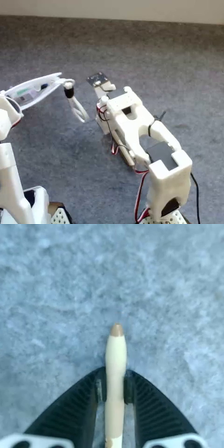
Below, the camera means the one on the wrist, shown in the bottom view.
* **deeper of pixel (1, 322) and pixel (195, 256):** Pixel (1, 322).
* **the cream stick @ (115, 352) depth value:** 119 mm.
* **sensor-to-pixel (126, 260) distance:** 109 mm.
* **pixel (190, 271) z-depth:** 108 mm.
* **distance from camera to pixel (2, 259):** 116 mm.
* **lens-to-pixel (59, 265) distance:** 114 mm.
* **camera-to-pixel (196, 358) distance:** 124 mm.
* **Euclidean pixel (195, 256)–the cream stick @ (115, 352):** 66 mm.
